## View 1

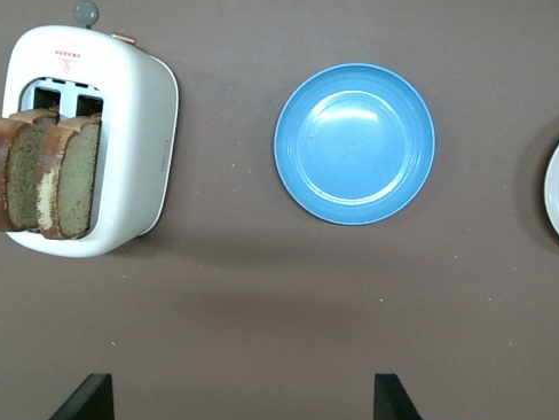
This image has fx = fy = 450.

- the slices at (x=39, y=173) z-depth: 14 inches
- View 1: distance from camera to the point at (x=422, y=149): 22 inches
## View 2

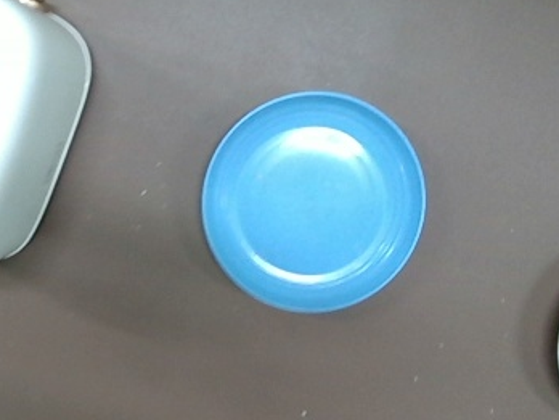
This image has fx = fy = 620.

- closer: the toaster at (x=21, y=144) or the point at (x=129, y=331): The toaster at (x=21, y=144)
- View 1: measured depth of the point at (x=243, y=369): 25 inches
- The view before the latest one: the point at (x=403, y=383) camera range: 25 inches
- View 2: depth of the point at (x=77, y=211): 23 inches
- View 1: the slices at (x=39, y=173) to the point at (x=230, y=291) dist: 13 inches
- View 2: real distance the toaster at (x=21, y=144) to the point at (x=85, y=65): 5 inches
